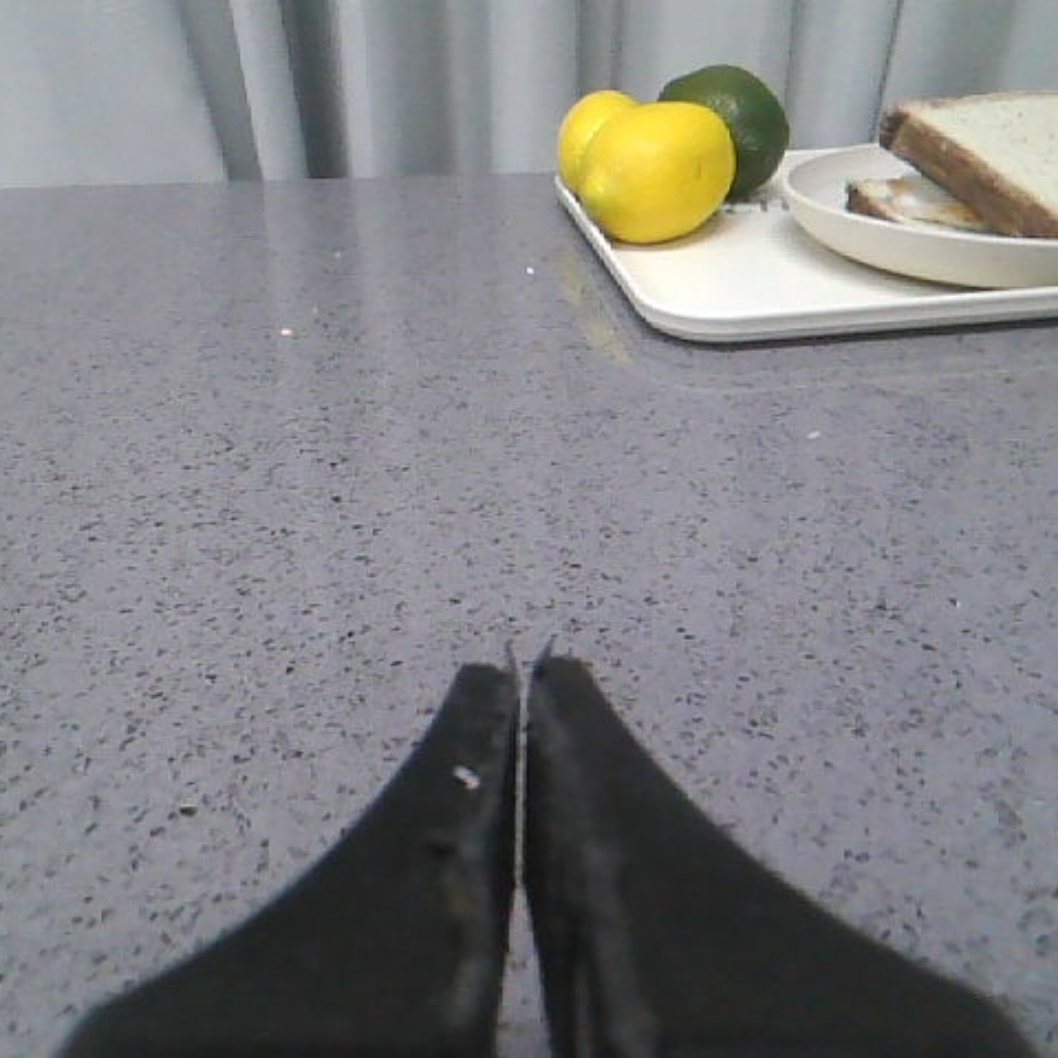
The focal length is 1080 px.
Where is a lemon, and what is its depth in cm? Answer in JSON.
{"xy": [660, 164], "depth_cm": 48.7}
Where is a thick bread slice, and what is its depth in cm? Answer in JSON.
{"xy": [1048, 164], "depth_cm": 44.1}
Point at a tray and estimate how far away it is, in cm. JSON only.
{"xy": [748, 276], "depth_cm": 47.5}
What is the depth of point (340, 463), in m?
0.33
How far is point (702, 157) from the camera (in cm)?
49.8
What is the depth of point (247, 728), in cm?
22.4
